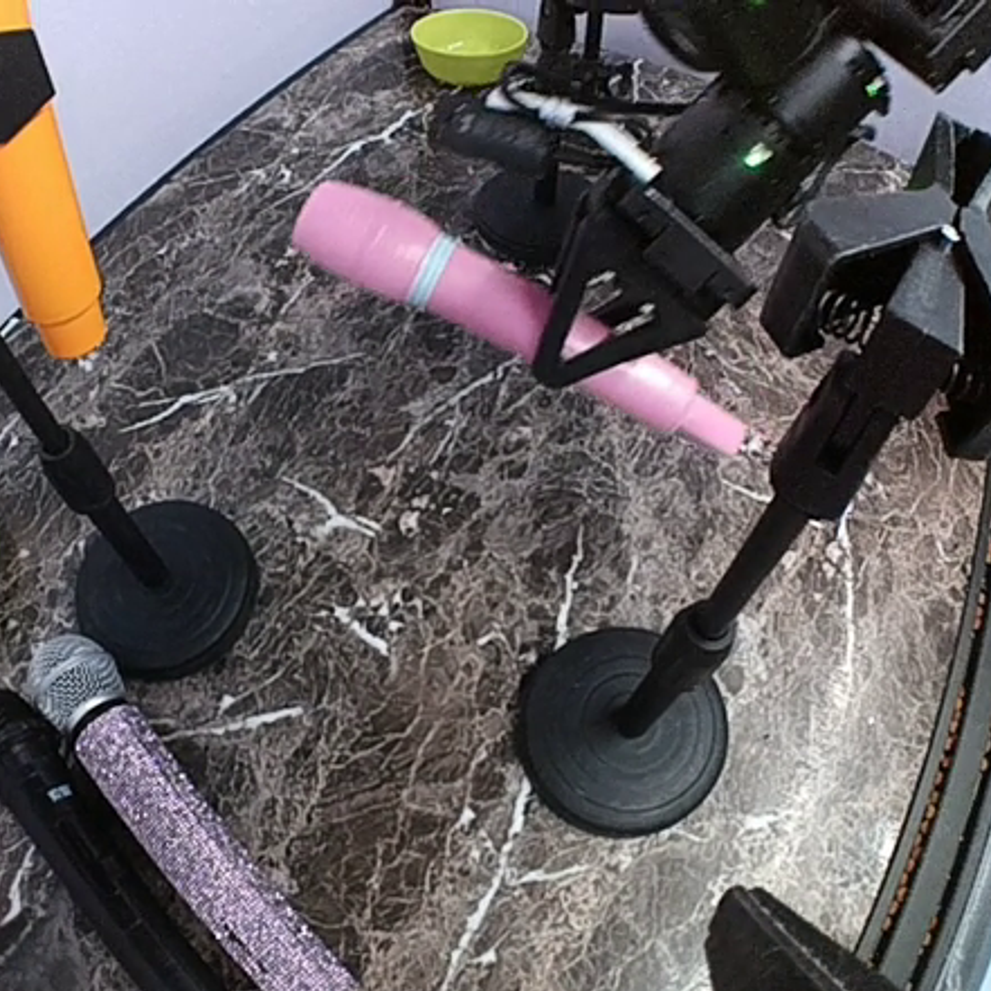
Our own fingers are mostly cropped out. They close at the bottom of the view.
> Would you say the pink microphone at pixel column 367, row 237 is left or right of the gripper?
Left
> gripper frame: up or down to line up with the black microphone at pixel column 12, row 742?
Down
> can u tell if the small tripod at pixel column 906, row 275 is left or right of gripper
Right
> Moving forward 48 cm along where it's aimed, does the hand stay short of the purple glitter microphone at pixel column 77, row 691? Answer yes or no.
No
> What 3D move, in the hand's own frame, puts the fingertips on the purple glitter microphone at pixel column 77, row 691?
Left 16 cm / down 13 cm / forward 24 cm
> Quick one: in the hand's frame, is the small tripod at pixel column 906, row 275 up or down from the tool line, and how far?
Up 9 cm
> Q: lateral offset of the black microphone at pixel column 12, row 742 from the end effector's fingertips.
Left 19 cm
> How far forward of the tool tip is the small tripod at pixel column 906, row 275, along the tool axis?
4 cm
